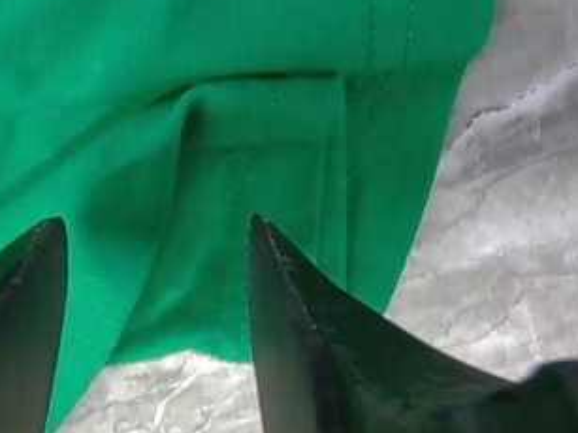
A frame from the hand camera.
(1) Less than 0.1 m from the camera: is that where point x=450, y=422 is?
[A] No
[B] Yes
Solution: [B]
(2) Is point x=32, y=283 more remote from the camera than point x=430, y=145?
[A] No
[B] Yes
Solution: [A]
(3) I wonder if point x=285, y=347 is further away from the camera than point x=569, y=281.
[A] No
[B] Yes
Solution: [A]
(4) Distance from camera to point x=14, y=234: does it exceed 0.3 m?
[A] No
[B] Yes
Solution: [A]
(5) what is distance of point x=432, y=149 to the camera
[A] 0.158 m
[B] 0.344 m
Solution: [A]
